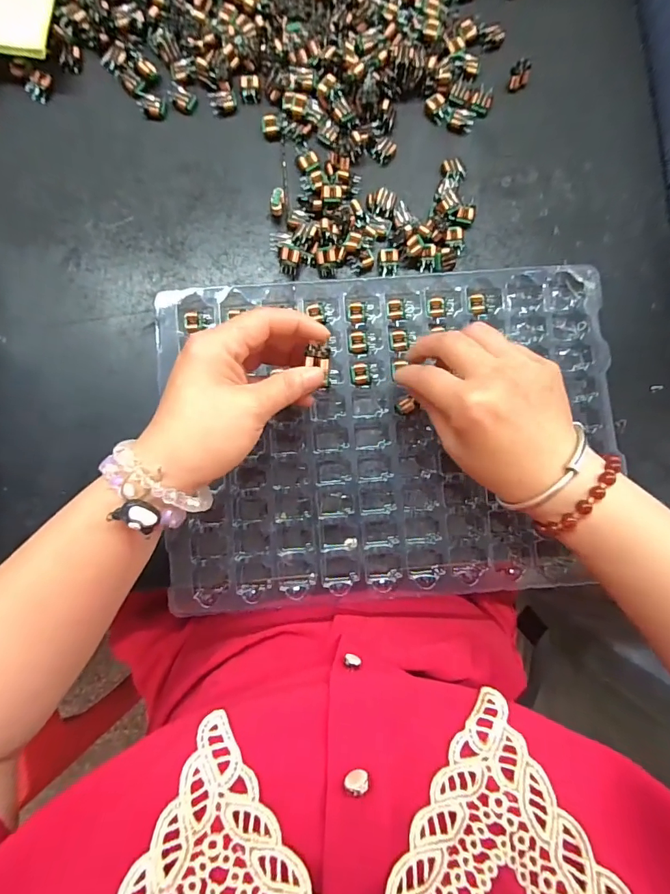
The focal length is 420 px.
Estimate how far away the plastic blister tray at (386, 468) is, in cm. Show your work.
Endpoints: (157, 381), (607, 381)
Real size ≈ 33.7 cm
Size in pixels = 607 - 157 = 450 px
Distance = focal length · real size / size in pixels = 420 · 33.7 / 450 = 31.5 cm
